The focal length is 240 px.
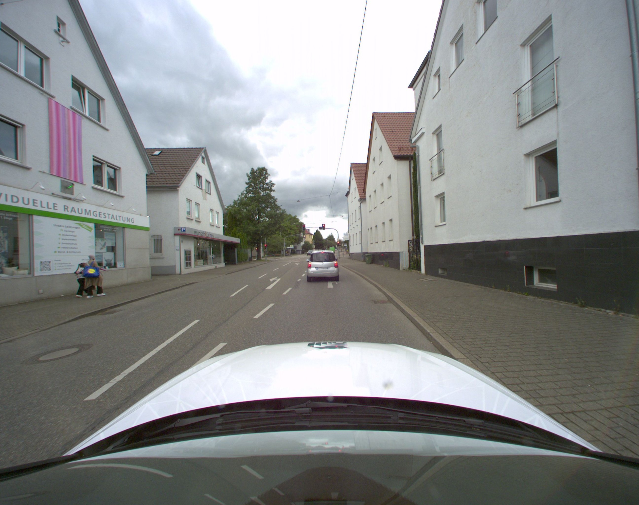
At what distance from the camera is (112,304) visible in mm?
7884

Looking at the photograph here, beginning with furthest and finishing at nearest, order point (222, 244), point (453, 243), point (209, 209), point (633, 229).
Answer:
point (222, 244) > point (209, 209) > point (453, 243) > point (633, 229)

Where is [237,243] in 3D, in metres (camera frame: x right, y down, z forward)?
(-11.47, -1.00, 31.60)

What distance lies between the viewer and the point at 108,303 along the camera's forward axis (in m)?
8.12

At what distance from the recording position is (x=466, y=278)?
9008 mm

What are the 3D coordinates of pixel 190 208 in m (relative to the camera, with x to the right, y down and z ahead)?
(-11.27, -3.50, 20.20)

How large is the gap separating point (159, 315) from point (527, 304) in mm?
9122

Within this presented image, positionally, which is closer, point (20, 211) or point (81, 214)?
point (20, 211)

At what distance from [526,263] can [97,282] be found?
47.3 ft

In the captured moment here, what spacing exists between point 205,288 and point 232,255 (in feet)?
70.4

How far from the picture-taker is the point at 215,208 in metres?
25.3

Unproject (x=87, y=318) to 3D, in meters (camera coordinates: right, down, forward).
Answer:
(-6.48, 1.81, 6.56)

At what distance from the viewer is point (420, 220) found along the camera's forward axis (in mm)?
12326

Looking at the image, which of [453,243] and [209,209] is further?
[209,209]

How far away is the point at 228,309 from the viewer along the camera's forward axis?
6.53m

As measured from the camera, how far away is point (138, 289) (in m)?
11.1

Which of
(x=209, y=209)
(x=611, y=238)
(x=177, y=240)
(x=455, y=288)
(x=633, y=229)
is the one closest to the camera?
(x=633, y=229)

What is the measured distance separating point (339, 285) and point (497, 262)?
583cm

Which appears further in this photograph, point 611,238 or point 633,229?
point 611,238

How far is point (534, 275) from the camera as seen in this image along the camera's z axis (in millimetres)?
6536

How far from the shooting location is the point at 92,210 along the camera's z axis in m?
10.9

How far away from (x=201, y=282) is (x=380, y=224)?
13710 millimetres

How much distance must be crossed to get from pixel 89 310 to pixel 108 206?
7.18m
